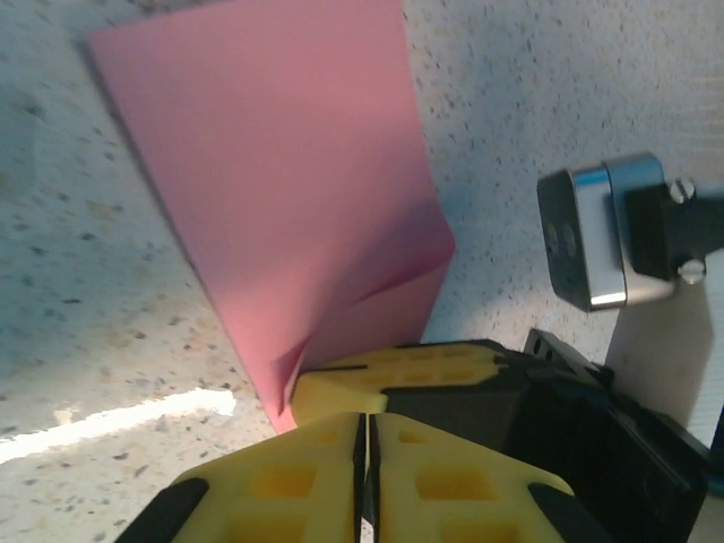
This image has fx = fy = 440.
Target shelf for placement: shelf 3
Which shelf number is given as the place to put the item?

The item should go on shelf 3.

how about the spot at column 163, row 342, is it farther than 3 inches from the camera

Yes

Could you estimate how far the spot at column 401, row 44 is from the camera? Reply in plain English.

The spot at column 401, row 44 sits 5.7 inches from the camera.

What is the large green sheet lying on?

The sheet is pink, not green; it lies on a speckled surface.

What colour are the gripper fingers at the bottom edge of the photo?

Yellow and black

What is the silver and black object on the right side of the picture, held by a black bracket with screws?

A small camera-like device

